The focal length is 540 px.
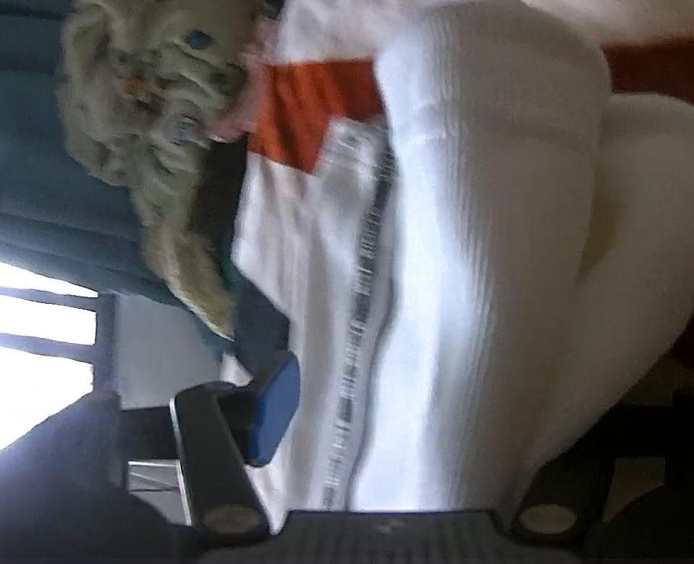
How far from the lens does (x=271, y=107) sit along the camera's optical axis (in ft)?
1.544

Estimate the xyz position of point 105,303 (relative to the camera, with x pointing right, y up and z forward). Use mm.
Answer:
(-816, -82, 1701)

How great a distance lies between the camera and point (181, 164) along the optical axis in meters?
1.240

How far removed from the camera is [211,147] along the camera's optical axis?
1.187m

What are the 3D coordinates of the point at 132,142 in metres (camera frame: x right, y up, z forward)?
(-0.567, 0.356, 1.306)

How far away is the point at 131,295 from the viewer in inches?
60.22

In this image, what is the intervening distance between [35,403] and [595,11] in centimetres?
206.8

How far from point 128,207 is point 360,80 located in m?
1.336

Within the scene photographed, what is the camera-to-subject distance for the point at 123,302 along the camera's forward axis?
162.4cm

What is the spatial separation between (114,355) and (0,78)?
38.11 inches

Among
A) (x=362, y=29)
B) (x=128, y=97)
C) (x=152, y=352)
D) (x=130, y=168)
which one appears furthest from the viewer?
(x=152, y=352)

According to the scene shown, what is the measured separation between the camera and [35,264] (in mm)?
1425

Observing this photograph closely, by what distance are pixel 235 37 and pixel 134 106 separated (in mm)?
345

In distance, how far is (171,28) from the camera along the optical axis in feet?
3.460

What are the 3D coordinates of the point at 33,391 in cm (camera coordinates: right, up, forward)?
(-115.0, -41.5, 171.0)

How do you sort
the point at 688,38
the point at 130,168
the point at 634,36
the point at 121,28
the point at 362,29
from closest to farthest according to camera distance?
the point at 688,38
the point at 634,36
the point at 362,29
the point at 121,28
the point at 130,168

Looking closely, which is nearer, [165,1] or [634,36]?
[634,36]

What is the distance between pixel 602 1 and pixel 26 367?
2025 millimetres

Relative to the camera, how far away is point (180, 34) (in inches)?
41.67

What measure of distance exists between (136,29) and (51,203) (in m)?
0.649

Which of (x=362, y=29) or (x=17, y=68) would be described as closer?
(x=362, y=29)

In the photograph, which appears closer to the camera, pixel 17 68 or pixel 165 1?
pixel 165 1

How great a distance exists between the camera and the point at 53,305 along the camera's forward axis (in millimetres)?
1674
